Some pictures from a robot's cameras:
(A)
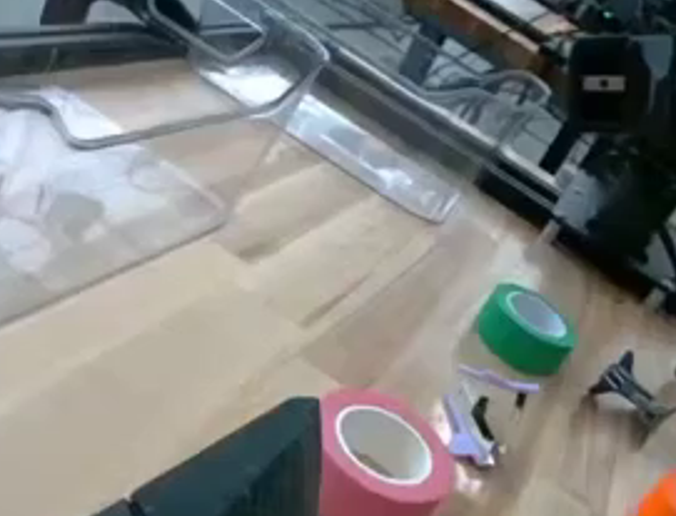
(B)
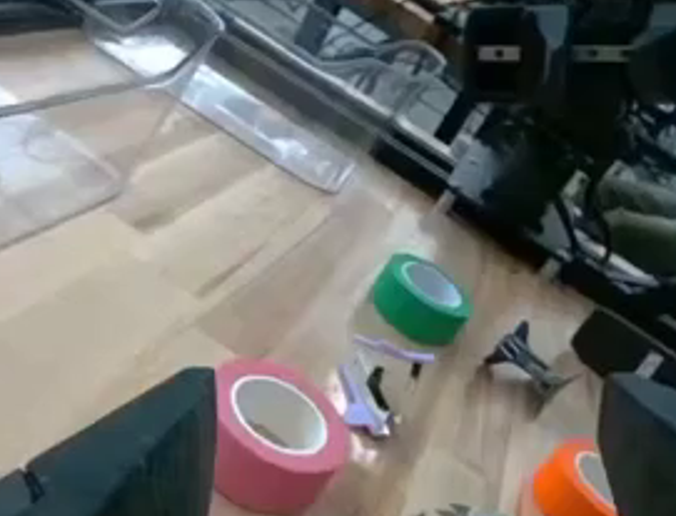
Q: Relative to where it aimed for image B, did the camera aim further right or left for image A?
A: left
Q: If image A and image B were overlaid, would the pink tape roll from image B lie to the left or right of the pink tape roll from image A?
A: left
